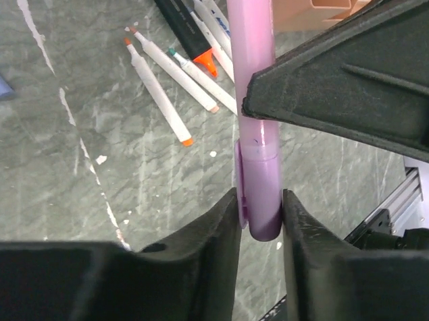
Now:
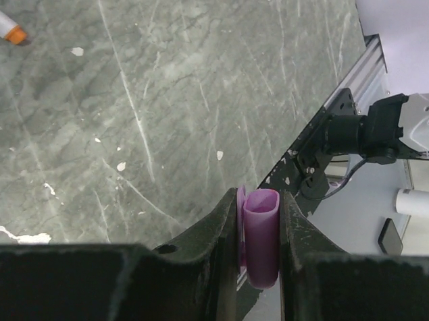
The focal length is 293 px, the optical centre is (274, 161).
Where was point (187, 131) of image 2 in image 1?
hidden
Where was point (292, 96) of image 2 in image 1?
[341, 208]
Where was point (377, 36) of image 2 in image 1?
[416, 169]
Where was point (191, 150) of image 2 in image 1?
hidden
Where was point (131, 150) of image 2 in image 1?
hidden
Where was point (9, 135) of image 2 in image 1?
[160, 201]
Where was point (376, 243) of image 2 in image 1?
out of view
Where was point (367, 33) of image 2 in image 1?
[408, 164]
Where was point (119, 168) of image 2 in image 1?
hidden
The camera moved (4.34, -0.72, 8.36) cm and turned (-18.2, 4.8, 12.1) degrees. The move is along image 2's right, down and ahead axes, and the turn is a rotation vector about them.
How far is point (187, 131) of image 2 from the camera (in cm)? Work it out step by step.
In image 1: hidden, so can't triangulate
Depth ~ 29.6 cm
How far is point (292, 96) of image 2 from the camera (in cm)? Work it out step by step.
In image 1: (341, 208)
Lens distortion: small
Corrected for the turn = (341, 208) rotated by (18.2, -4.8, -12.1) degrees = (314, 102)
Shift in x = 314 - 292 = 22 px
Pixels from centre = 314 - 274 = 40 px
Depth = (focal length * move right - pixels from centre * move ahead) / shift = (293 * 4.34 - 40 * 8.36) / 22 = (1271.62 - 334.4) / 22 = 937.22 / 22 = 42.6 cm
